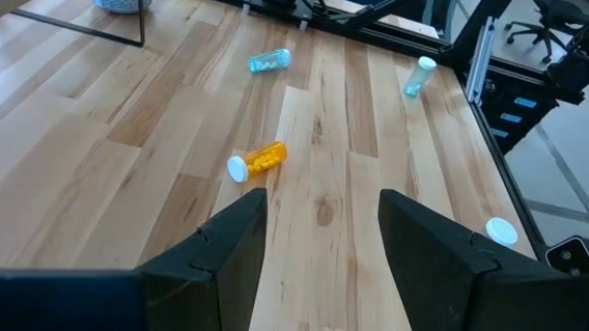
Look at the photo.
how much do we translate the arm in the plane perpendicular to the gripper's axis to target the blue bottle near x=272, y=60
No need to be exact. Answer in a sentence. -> Shift 51 mm to the left and 6 mm up.
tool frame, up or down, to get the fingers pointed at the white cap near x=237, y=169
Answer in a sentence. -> To aim directly at the white cap near x=237, y=169, the end effector must shift, in its own frame, down.
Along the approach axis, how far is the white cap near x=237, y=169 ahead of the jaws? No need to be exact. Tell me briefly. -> Close to 214 mm.
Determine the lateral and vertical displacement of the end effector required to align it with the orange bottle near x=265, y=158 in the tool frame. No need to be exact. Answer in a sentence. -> In the tool frame, pointing the fingers straight at the orange bottle near x=265, y=158 calls for a shift of 46 mm to the left and 78 mm down.
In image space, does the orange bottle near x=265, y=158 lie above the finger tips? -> Yes.
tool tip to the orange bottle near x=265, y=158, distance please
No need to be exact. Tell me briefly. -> Around 253 mm, I'd say.
